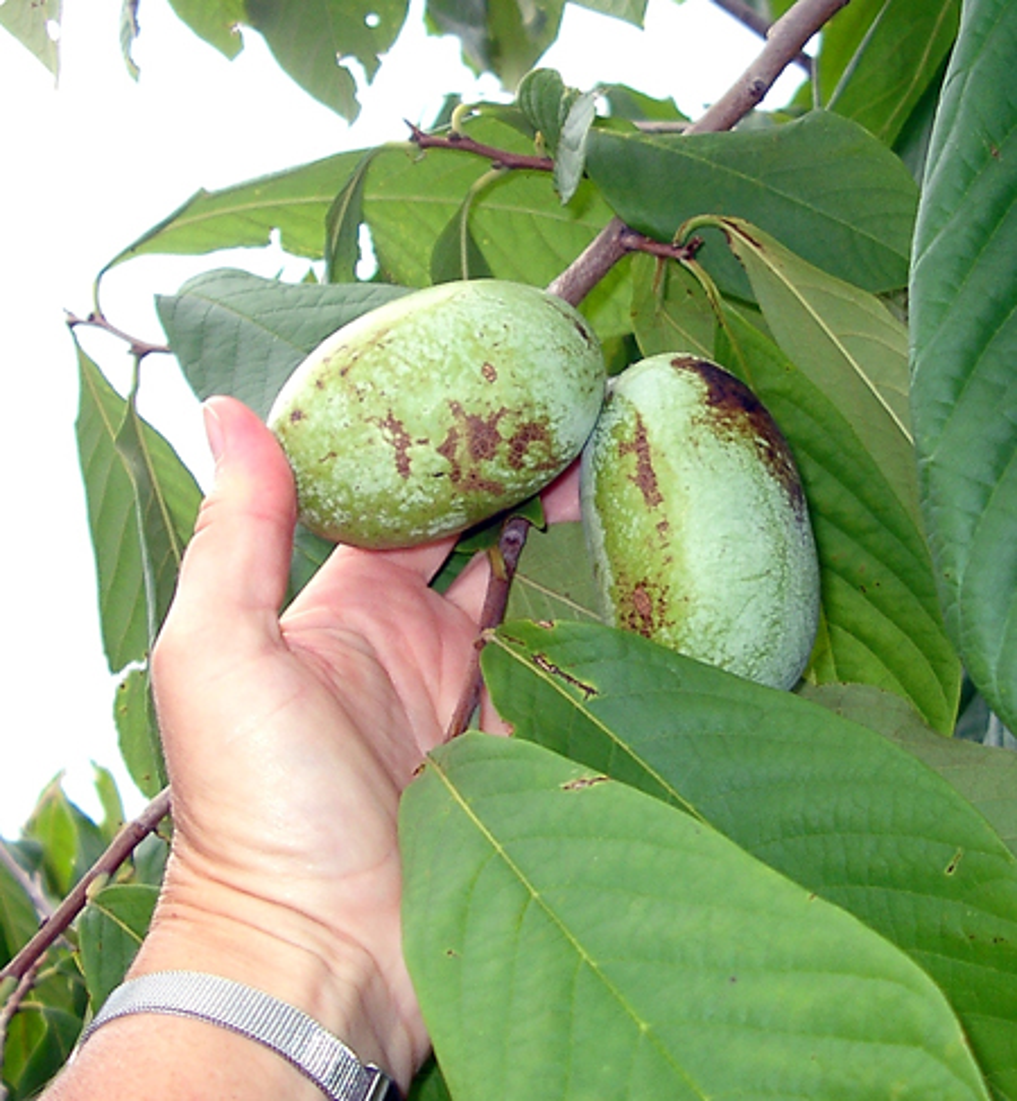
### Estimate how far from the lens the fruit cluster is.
Looks like 45.9 cm.

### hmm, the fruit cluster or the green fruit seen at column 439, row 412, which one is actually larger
I think the fruit cluster.

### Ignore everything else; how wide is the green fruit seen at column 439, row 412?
I'd put it at 6.4 cm.

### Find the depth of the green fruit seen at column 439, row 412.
It's about 45.1 cm away.

